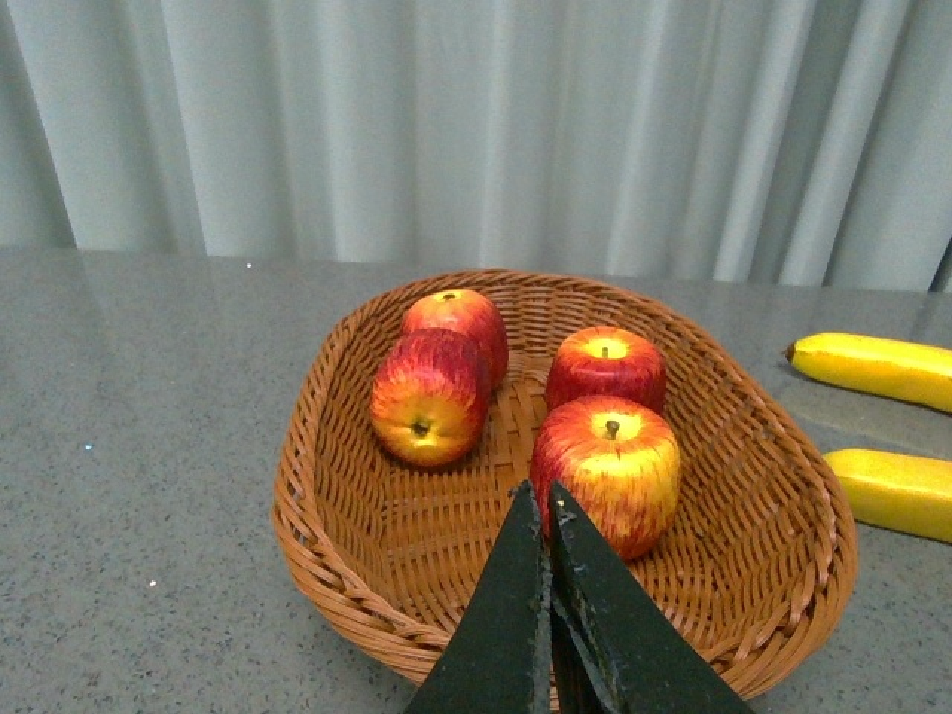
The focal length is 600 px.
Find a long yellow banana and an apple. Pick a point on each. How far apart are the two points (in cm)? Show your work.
Long yellow banana: at (878, 365), depth ≈ 43.1 cm
Apple: at (606, 446), depth ≈ 25.1 cm
Offset in the image plane ≈ 24.3 cm
Depth offset = 43.1 − 25.1 = 18.0 cm
Distance = √(offset in the image plane² + depth offset²) = √(24.3² + 18.0²) = 30.2 cm
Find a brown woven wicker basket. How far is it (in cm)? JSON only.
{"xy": [384, 542], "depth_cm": 28.1}
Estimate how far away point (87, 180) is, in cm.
63.3
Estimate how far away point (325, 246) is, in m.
0.678
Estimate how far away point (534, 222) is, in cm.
64.9
